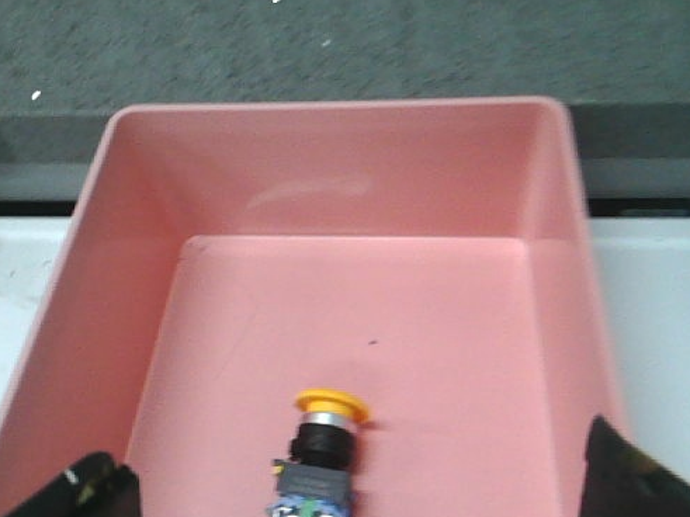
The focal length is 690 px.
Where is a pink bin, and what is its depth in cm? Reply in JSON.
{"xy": [388, 253], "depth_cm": 42.7}
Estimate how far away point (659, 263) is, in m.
0.410
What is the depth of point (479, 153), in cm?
37.1
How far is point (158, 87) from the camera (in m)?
0.398
